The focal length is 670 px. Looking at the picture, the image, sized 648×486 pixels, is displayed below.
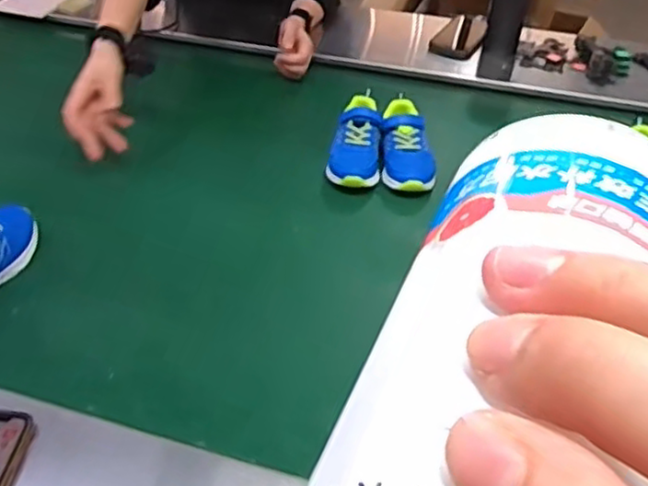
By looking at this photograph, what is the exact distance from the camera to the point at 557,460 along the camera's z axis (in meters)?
0.089

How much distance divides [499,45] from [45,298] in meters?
0.907

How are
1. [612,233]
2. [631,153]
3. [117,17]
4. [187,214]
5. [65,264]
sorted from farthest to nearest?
[117,17] → [187,214] → [65,264] → [631,153] → [612,233]

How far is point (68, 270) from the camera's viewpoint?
748mm

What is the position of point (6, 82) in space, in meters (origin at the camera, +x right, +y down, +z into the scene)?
(-0.733, -0.371, 1.472)

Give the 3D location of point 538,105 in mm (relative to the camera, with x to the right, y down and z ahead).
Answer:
(393, -259, 1245)

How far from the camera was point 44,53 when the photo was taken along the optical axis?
1.397m

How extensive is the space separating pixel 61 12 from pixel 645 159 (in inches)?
54.44

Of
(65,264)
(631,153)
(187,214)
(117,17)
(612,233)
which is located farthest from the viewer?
(117,17)

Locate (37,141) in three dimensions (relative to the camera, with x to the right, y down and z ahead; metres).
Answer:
(-0.654, -0.233, 1.469)

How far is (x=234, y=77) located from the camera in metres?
1.226

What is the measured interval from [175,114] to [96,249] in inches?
20.59

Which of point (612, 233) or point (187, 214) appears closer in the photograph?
point (612, 233)

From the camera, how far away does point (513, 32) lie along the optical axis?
47.66 inches

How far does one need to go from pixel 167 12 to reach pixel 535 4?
3.915 feet

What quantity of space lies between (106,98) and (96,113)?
24 mm

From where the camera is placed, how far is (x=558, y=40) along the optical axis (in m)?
1.264

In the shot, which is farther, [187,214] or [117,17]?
[117,17]

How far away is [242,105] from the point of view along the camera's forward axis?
122.7cm

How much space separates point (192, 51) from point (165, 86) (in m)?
0.086

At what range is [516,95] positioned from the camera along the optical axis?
124.5cm

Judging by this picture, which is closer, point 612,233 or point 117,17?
point 612,233

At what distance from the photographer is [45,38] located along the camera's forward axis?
1.377 m
